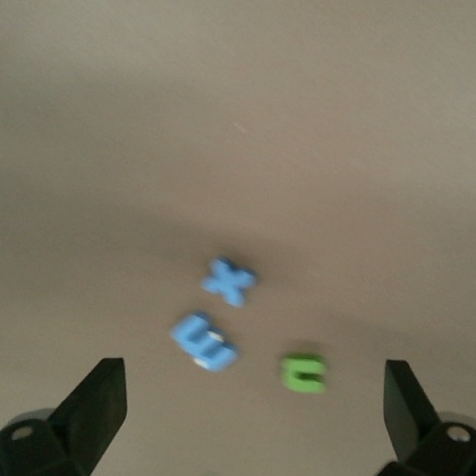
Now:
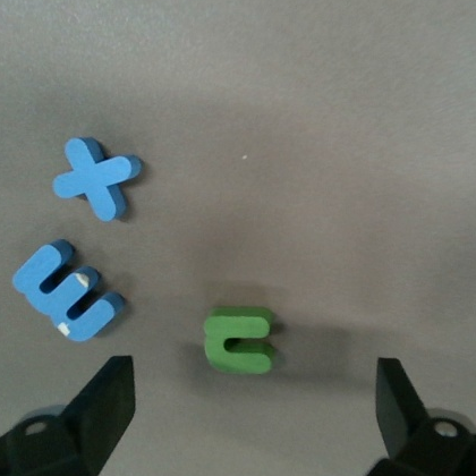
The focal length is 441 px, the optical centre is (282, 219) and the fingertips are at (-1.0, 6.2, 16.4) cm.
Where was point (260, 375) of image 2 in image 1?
[314, 393]
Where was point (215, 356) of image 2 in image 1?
[291, 383]
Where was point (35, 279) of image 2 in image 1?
[183, 333]
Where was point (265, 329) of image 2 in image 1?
[321, 368]
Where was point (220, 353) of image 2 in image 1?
[293, 381]
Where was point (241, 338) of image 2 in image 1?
[306, 373]
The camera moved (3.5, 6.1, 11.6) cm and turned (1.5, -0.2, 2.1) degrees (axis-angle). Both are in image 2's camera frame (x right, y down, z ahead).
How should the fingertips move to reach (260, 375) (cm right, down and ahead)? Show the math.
Same point in image 1: (314, 393)
Lens distortion: small
With the camera's turn undone = (314, 393) rotated by (-1.5, 0.2, -2.1) degrees = (323, 405)
Shift in x = 323 - 260 = 63 px
Pixels from centre = 323 - 282 = 41 px
Depth = (focal length × move right - pixels from centre × move ahead) / shift = (441 × 3.5 - 41 × 11.6) / 63 = (1543.5 - 475.6) / 63 = 1067.9 / 63 = 17.0 cm
Right of the camera = (x - centre x) × depth / focal length = (260 - 282) × 17.0 / 441 = -0.8 cm
Down from the camera = (y - centre y) × depth / focal length = (375 - 219) × 17.0 / 441 = 6.0 cm
From the fingertips = (right, down, depth) - fingertips = (-0.8, 6.0, 17.0) - (-1.0, 6.2, 16.4) = (0.2, -0.2, 0.6) cm
Is that point where the fingertips would close? yes
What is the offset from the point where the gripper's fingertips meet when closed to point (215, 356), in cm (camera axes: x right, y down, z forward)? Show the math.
Same point in image 1: (291, 383)
Lens distortion: small
With the camera's turn undone = (291, 383) rotated by (-1.5, 0.2, -2.1) degrees = (299, 396)
Shift in x = 299 - 215 = 84 px
Pixels from centre = 299 - 282 = 17 px
Depth = (focal length × move right - pixels from centre × move ahead) / shift = (441 × 3.5 - 17 × 11.6) / 84 = (1543.5 - 197.2) / 84 = 1346.3 / 84 = 16.0 cm
Right of the camera = (x - centre x) × depth / focal length = (215 - 282) × 16.0 / 441 = -2.4 cm
Down from the camera = (y - centre y) × depth / focal length = (356 - 219) × 16.0 / 441 = 5.0 cm
From the fingertips = (right, down, depth) - fingertips = (-2.4, 5.0, 16.0) - (-1.0, 6.2, 16.4) = (-1.4, -1.2, -0.4) cm
Is that point where the fingertips would close? maybe
